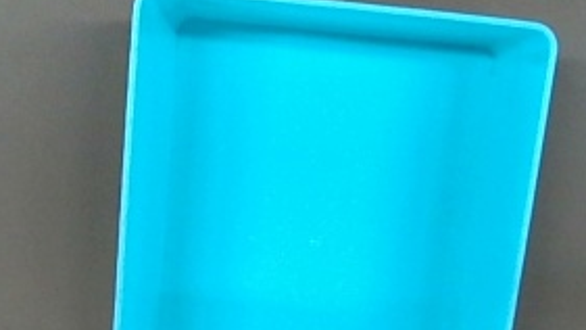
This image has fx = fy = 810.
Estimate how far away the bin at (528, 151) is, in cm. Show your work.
Real size ≈ 23.7 cm
Edge pixels: (119, 240), (519, 282)
Size in the image = √((519 - 119)² + (282 - 240)²) = 402 px
Distance from the camera = focal length · real size / size in the image = 810 · 23.7 / 402 = 47.8 cm
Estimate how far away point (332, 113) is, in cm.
55.8
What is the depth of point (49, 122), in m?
0.566
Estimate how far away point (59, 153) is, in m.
0.570
